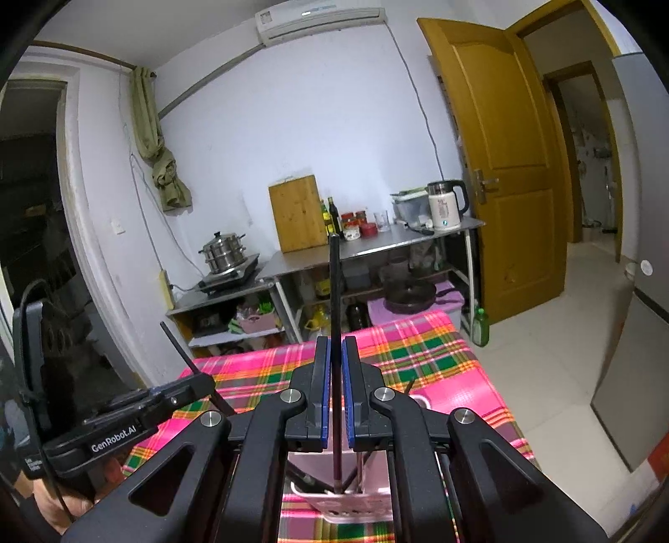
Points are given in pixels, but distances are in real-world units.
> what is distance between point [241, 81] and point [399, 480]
That's roughly 1.97 m.
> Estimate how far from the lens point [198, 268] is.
The camera is 1.71 m from point [198, 268].
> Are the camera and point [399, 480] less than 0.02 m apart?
No
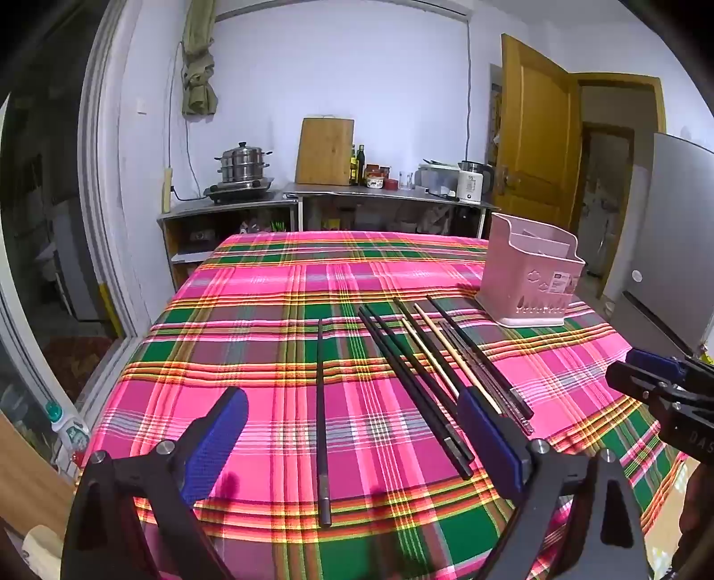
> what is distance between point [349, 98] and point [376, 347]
That's roughly 1.71 m.
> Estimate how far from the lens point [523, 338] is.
The camera is 0.32 m from point [523, 338].
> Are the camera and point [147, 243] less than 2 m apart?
Yes
